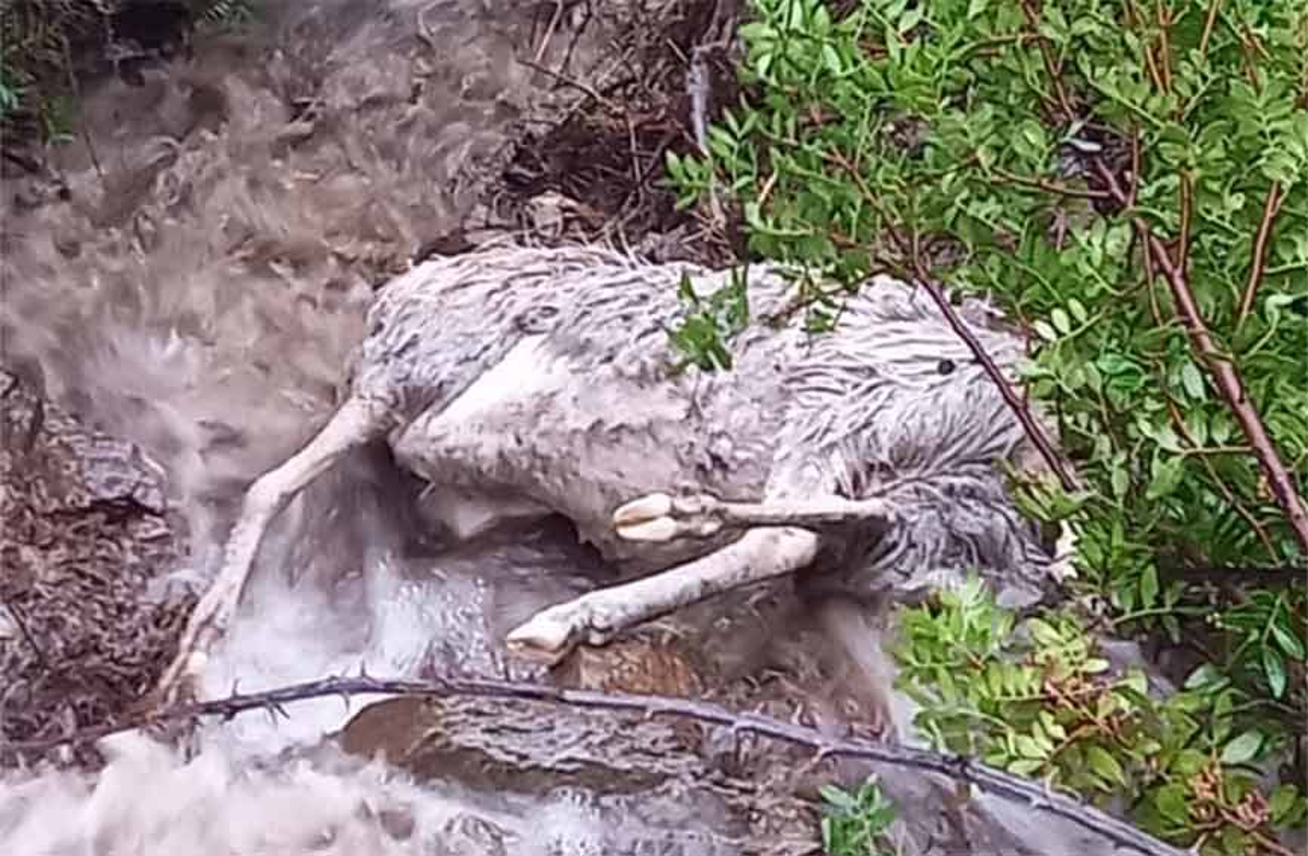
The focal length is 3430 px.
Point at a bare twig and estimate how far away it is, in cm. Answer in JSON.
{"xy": [964, 334], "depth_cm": 361.8}
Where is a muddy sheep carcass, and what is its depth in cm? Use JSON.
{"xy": [671, 438], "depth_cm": 404.9}
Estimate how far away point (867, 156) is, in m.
3.431
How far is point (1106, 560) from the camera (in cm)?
331.2
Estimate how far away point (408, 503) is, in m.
4.215
